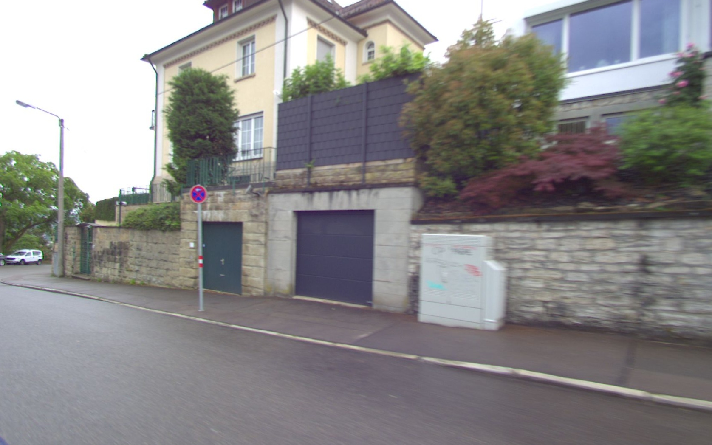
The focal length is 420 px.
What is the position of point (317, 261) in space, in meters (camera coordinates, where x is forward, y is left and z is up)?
(10.75, 0.99, -0.98)

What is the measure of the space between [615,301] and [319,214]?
6508mm

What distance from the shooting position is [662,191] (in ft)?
22.8

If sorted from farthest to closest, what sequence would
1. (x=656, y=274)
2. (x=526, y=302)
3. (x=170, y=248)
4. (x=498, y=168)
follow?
(x=170, y=248), (x=498, y=168), (x=526, y=302), (x=656, y=274)

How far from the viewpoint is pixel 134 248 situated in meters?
16.0

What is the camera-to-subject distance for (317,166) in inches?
427

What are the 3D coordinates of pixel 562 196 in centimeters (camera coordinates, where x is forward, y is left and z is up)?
(774, -362, 44)

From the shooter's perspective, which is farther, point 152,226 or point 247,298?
point 152,226

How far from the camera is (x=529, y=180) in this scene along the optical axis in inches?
317

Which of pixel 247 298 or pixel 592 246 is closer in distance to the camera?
pixel 592 246

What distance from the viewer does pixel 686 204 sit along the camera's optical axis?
6.60 metres

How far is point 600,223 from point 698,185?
139 cm

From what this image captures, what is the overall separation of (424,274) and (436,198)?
1709 millimetres

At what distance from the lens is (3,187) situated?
54.9m

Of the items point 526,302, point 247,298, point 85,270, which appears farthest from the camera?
point 85,270

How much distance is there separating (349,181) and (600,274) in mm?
5498

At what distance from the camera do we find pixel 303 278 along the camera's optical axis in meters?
11.0

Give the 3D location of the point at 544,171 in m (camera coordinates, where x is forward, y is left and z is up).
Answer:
(7.50, -3.21, 0.85)

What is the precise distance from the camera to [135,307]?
10651mm

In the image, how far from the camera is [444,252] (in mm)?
7848

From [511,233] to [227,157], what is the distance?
35.8ft

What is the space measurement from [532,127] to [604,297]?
3.33m

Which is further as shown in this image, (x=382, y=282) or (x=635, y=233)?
(x=382, y=282)
